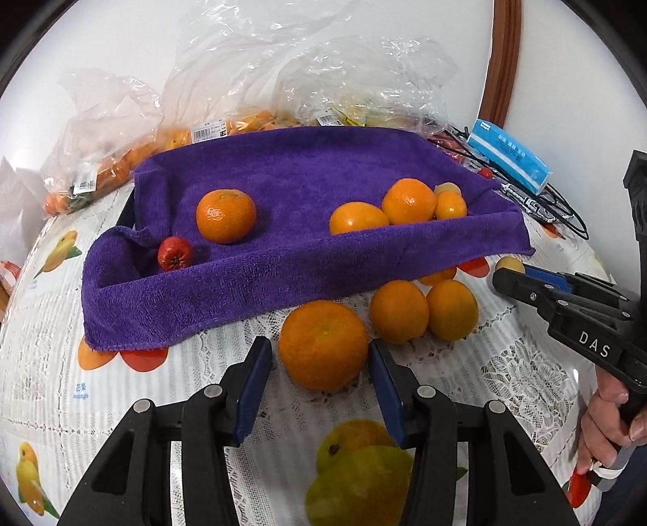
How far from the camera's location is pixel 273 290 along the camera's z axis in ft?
0.412

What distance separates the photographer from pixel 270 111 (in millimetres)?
283

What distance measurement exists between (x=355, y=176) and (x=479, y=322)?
0.185 metres

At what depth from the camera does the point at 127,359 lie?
109 millimetres

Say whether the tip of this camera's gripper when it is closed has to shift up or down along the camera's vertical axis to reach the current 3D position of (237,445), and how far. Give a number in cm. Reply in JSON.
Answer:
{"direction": "down", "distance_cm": 1.7}

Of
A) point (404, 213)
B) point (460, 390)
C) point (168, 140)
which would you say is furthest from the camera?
point (168, 140)

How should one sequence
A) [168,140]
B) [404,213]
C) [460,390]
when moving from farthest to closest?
[168,140] → [404,213] → [460,390]

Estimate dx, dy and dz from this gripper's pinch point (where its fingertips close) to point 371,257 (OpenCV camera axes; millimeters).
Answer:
(29, -47, 4)

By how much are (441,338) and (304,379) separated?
7.9 cm

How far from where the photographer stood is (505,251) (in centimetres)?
18.6

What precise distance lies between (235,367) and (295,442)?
0.147 ft

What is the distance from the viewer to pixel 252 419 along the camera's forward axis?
0.257 feet

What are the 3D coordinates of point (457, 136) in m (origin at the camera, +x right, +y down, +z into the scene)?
(0.262, -0.273, 0.357)

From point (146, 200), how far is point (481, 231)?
275mm

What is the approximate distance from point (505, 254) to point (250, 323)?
0.745 feet

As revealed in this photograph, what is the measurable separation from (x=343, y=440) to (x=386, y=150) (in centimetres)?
31.6

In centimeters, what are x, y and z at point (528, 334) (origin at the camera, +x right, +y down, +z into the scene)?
(15.7, 4.0, 13.3)

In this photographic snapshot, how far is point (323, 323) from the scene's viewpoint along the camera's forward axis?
0.336ft

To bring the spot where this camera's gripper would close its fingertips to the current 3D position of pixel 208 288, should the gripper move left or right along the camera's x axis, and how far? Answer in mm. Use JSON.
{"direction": "left", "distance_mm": 53}

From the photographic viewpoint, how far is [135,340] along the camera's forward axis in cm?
10.9

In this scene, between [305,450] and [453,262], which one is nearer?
[305,450]

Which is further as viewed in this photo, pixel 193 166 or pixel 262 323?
pixel 193 166

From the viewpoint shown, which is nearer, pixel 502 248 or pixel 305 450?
pixel 305 450

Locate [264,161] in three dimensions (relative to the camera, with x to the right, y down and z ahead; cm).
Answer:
(-6.2, -13.4, 25.1)

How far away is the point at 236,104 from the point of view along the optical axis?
9.82 inches

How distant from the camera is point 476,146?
1.051 ft

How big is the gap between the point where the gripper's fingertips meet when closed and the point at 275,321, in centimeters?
2.7
